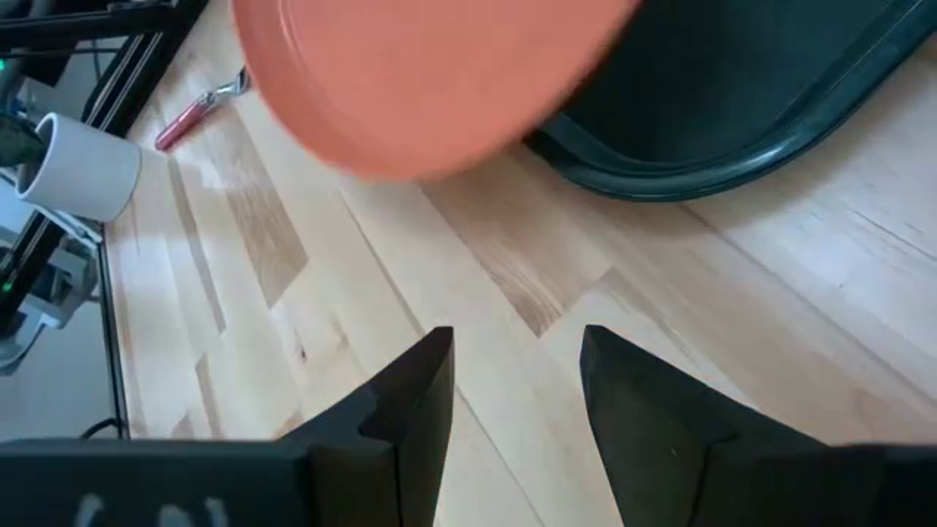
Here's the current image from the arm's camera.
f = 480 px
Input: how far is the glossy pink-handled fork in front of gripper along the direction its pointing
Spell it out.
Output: Thirty-six centimetres
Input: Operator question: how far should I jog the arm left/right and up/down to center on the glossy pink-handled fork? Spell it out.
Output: Twenty-three centimetres left, then five centimetres up
